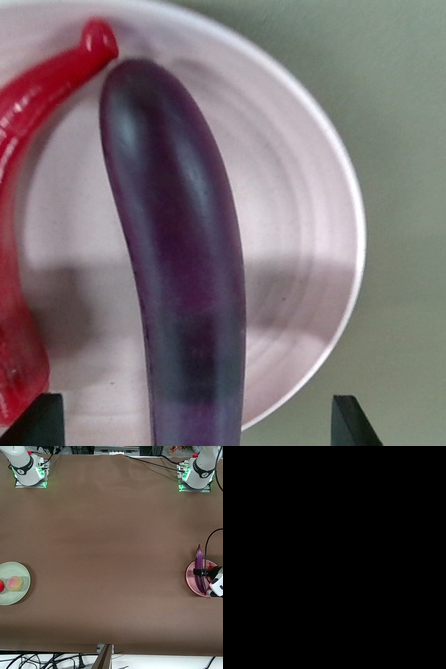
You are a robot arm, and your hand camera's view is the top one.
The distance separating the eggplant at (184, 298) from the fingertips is 4.5 cm.
